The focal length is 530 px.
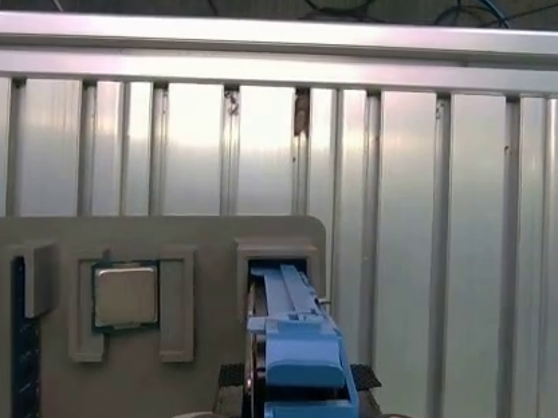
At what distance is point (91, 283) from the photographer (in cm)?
27.6

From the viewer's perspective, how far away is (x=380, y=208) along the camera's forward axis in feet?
0.994

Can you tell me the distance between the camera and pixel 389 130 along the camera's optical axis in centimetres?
30.2

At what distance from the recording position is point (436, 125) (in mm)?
306

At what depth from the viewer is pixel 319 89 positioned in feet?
0.983

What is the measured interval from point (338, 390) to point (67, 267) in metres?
0.199

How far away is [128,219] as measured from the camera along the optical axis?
28.8 centimetres

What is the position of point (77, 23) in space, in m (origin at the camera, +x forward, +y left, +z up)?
(0.289, 0.113, 0.104)

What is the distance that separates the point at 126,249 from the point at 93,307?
0.112 feet

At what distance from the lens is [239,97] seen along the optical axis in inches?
11.79

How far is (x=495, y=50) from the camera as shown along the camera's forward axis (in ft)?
0.988

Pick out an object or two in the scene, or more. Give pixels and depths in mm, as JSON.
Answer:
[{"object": "disk", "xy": [295, 306], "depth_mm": 172}]

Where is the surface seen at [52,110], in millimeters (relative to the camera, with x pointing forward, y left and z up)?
(292, 127, 55)

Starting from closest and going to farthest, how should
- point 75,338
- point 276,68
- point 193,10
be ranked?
point 75,338 → point 276,68 → point 193,10

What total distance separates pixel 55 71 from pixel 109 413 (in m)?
0.191

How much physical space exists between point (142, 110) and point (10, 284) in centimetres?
11.4

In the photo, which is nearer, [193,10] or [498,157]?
[498,157]
